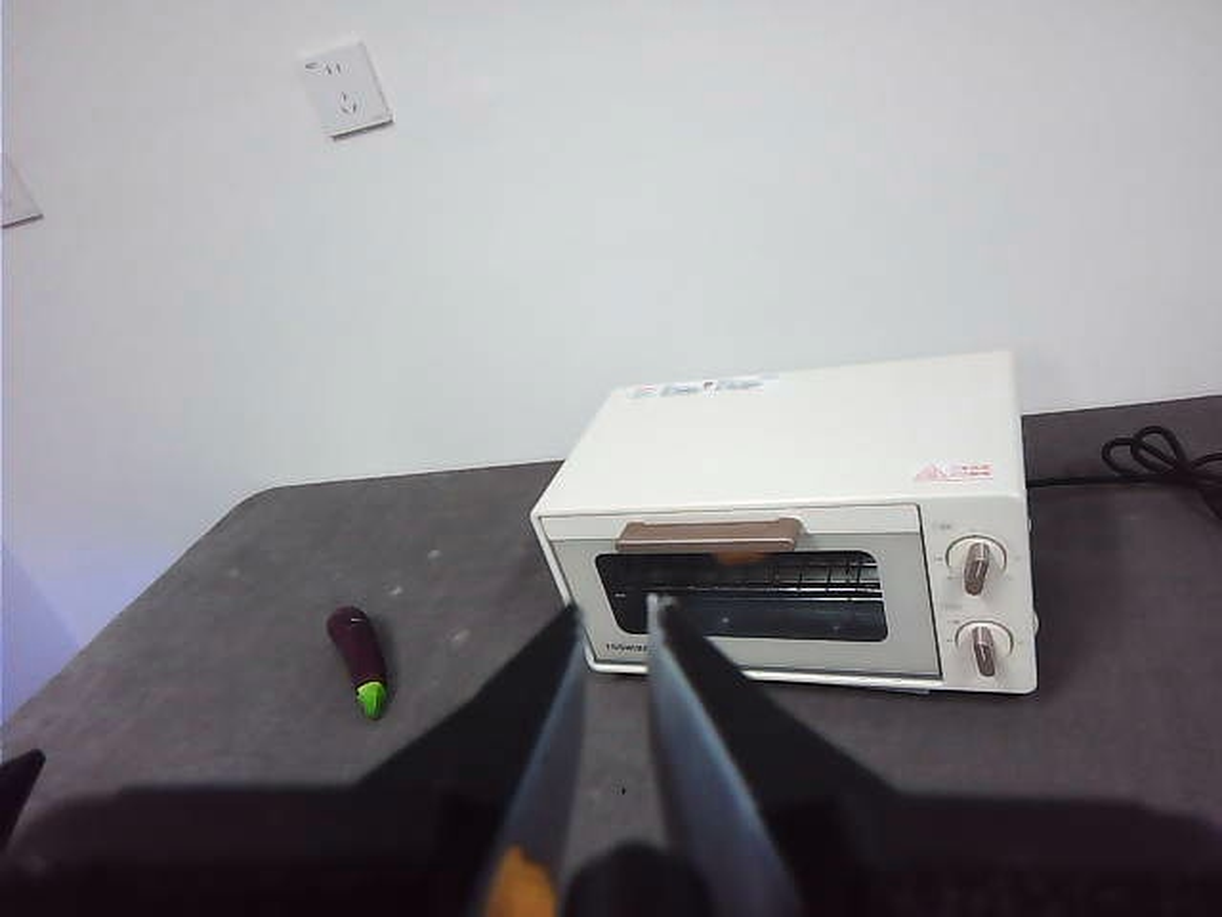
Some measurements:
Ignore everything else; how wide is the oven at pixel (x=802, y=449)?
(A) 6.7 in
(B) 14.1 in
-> (B) 14.1 in
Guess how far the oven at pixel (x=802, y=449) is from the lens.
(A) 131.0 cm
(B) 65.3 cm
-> (B) 65.3 cm
